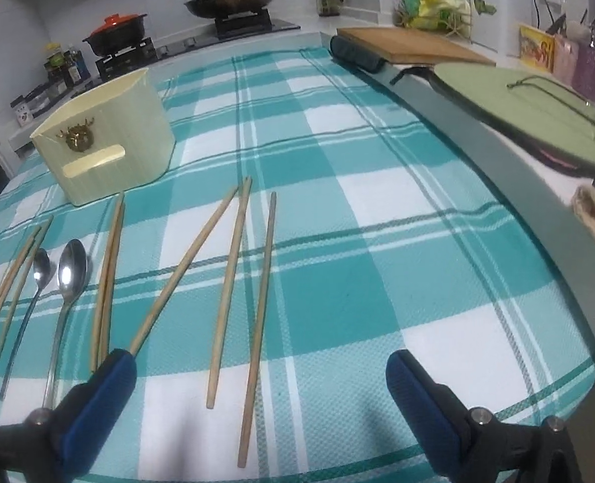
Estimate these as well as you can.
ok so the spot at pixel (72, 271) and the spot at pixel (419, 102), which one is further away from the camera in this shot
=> the spot at pixel (419, 102)
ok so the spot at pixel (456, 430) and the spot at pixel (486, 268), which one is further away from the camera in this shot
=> the spot at pixel (486, 268)
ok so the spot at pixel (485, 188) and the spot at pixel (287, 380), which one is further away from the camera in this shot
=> the spot at pixel (485, 188)
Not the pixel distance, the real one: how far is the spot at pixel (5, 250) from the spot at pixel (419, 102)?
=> 641 millimetres
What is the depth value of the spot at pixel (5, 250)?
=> 306 millimetres
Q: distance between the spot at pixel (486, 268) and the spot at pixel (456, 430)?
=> 184 millimetres
